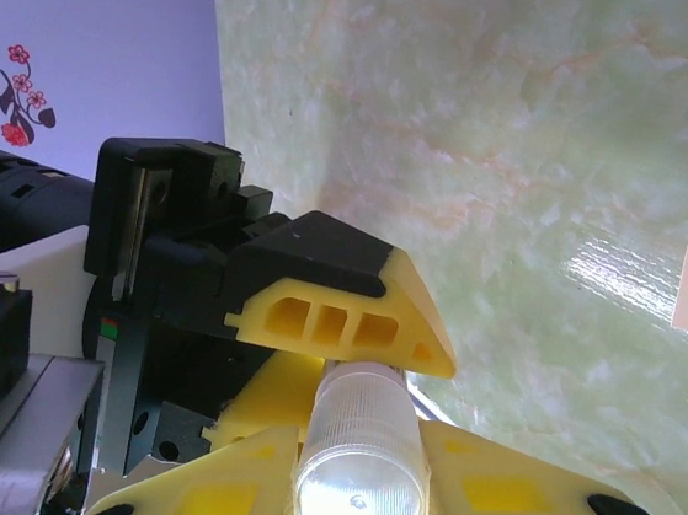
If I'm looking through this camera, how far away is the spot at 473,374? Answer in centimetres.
32.9 centimetres.
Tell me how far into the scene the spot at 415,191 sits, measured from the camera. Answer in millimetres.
335 millimetres.
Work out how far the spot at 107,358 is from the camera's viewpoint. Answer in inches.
5.0 inches.
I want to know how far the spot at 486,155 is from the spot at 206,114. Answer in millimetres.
535 millimetres.
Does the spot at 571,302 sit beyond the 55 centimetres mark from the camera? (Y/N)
N.
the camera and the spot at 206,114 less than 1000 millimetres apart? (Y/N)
Y.
